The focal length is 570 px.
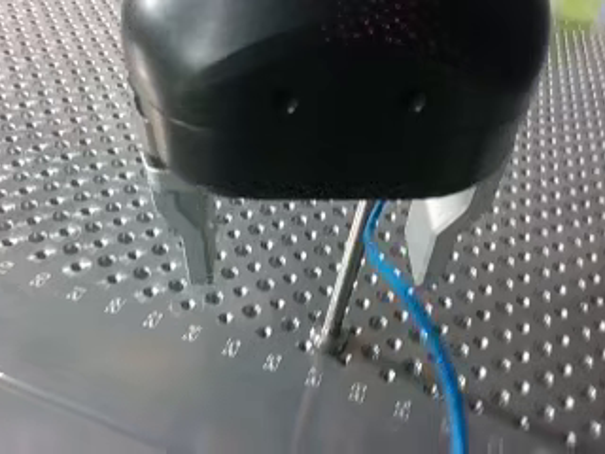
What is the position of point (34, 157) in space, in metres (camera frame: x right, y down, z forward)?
(-0.164, -0.042, 0.346)

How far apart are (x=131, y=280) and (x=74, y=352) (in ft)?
0.160

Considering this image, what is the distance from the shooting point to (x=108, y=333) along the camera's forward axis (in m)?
0.255

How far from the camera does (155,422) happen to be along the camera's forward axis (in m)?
0.226

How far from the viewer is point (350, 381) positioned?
257 millimetres

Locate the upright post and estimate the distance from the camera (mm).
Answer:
[345,275], 242 mm

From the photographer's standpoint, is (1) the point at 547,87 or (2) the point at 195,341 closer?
(2) the point at 195,341

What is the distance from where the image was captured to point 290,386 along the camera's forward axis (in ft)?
0.818

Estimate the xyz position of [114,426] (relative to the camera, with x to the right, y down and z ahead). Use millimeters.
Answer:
(-74, 79, 222)

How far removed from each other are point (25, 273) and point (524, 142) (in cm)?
36.8

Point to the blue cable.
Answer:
[428,326]

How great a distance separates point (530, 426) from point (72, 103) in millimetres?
347

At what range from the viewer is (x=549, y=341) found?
29.5 cm

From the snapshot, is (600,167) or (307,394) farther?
(600,167)

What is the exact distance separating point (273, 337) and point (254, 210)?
9.6 centimetres

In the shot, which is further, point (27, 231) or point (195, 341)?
point (27, 231)

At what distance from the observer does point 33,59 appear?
1.449 ft

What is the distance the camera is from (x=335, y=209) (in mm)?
353

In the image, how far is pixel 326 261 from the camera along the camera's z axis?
12.41 inches
